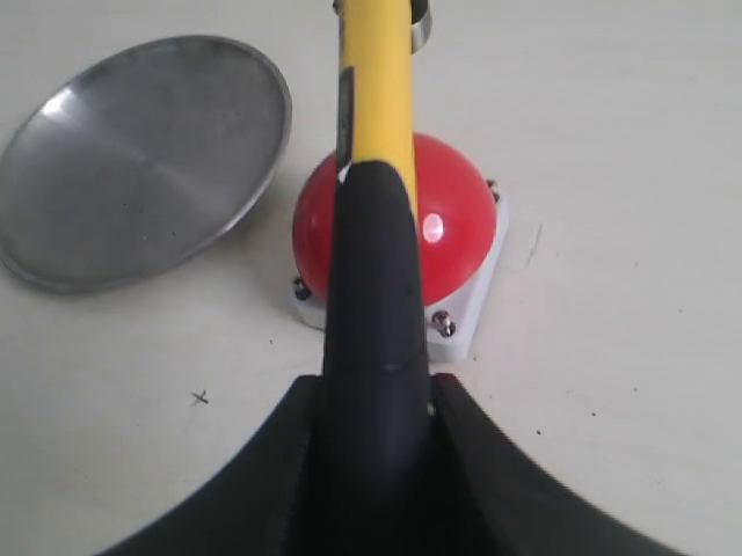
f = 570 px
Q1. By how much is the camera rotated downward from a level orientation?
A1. 58°

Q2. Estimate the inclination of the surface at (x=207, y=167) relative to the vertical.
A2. 86°

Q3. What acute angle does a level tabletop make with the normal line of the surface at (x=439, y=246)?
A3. 44°

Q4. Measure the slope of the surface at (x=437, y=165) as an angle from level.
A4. 30°

